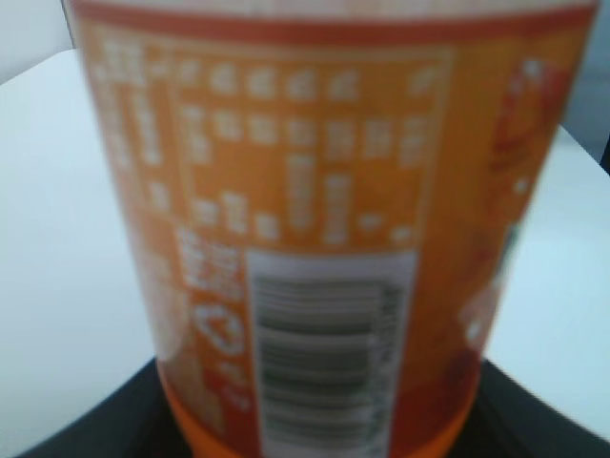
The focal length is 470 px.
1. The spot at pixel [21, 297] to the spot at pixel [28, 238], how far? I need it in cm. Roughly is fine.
5 cm
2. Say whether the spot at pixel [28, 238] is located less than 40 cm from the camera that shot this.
yes
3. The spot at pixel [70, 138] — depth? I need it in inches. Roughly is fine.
15 in
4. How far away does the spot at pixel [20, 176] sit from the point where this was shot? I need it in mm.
331 mm
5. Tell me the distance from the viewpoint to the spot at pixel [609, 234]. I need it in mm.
273 mm
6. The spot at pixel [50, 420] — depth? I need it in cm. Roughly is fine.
18 cm
